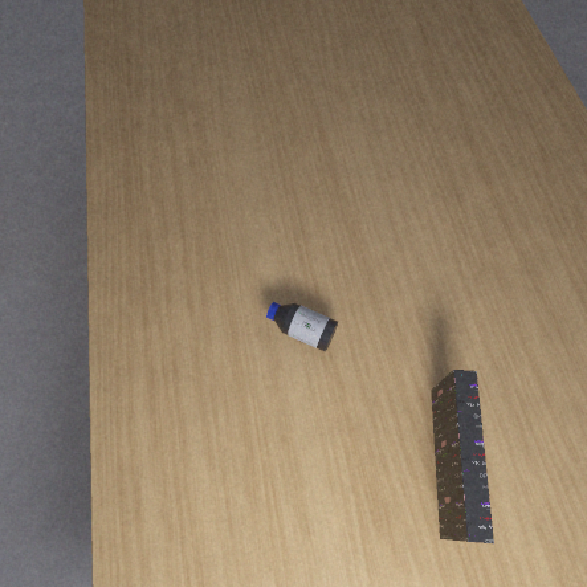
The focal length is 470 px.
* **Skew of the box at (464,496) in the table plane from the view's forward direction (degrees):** 1
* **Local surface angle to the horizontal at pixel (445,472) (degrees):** 90
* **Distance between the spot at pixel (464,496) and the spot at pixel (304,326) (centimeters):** 33.1
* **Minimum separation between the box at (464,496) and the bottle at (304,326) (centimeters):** 18.1
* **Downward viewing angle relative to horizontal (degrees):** 63
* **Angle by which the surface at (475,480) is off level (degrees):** 0
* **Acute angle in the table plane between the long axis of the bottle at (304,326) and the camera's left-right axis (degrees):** 25
